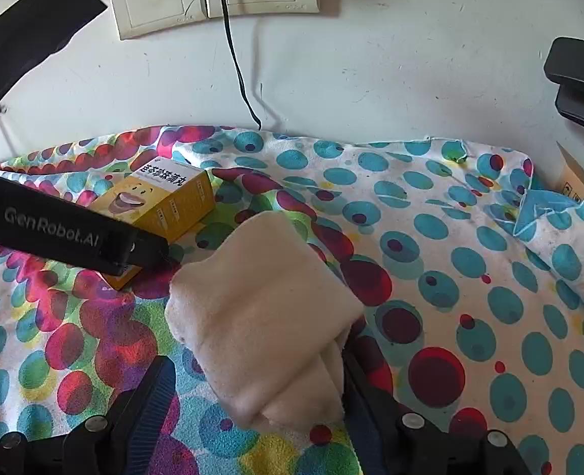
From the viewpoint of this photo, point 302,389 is 8.1 cm away.
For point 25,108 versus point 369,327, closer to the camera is point 369,327.
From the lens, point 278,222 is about 10.8 cm away.
